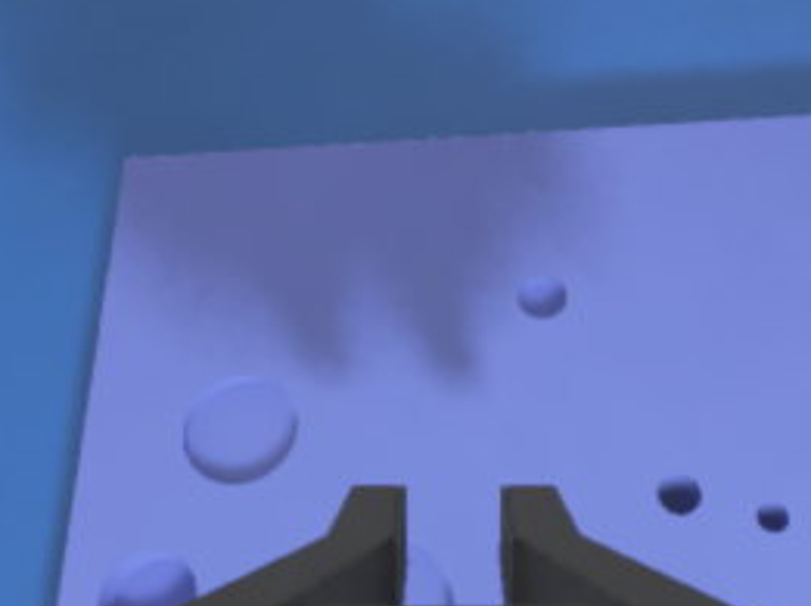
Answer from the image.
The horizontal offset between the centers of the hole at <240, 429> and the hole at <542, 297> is 0.073 metres.
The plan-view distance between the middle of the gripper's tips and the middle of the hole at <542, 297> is 0.064 metres.
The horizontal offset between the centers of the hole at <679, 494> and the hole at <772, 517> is 0.019 metres.
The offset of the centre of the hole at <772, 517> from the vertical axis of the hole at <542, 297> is 0.068 metres.
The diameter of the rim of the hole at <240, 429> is 0.026 metres.
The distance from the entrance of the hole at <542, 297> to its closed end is 0.004 metres.
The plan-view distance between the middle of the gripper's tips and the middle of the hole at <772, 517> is 0.062 metres.
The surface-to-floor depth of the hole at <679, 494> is 0.012 metres.
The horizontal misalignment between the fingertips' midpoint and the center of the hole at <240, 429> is 0.058 metres.
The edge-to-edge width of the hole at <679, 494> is 0.009 metres.
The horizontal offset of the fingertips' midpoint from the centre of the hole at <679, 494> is 0.046 metres.
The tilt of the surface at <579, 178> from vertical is 90°.
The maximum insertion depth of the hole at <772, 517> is 0.008 metres.
